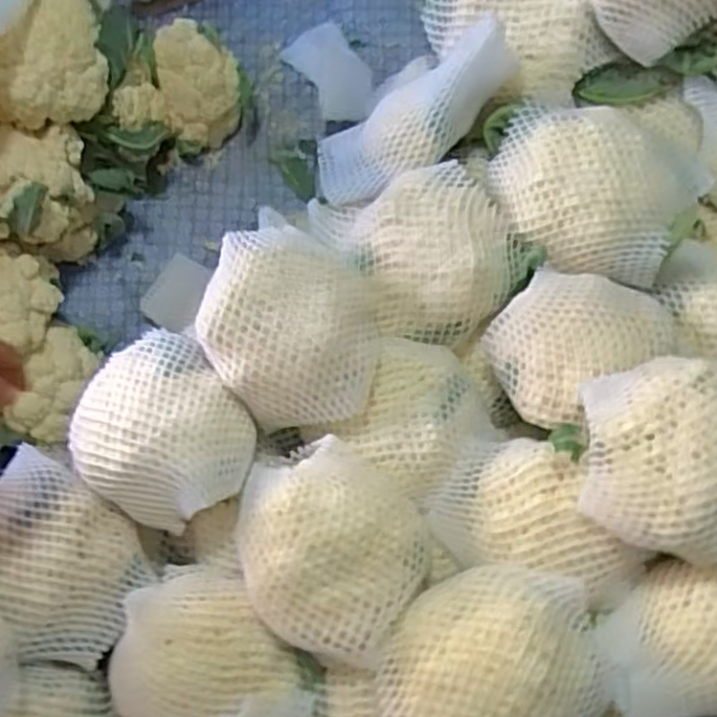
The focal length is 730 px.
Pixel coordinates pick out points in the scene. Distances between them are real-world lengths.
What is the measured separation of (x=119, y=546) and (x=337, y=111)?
79.5cm

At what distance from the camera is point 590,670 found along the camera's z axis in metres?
0.728

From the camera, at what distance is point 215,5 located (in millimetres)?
1266

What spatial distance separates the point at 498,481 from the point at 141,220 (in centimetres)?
70.9

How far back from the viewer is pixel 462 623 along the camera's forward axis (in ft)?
2.376

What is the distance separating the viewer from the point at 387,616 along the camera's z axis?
0.738 m

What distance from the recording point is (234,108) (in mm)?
1175

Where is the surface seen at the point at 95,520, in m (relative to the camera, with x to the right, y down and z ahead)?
(-0.294, 0.180, 0.787)

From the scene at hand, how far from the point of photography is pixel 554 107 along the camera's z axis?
0.908 metres

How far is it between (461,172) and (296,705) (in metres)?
0.654

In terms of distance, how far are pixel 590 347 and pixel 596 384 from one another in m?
0.059

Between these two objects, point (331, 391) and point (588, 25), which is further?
point (588, 25)

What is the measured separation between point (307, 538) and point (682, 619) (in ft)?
1.245

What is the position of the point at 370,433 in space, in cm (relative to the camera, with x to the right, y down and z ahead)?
(1.1, 8.7, 84.0)

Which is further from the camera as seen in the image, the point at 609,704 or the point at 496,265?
the point at 496,265

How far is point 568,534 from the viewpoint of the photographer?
2.508 feet

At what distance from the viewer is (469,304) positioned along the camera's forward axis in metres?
0.895

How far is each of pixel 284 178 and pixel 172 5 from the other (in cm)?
36.7

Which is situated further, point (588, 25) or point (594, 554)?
point (588, 25)

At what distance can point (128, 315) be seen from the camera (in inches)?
43.90

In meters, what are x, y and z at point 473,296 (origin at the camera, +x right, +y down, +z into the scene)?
(0.132, -0.072, 0.890)
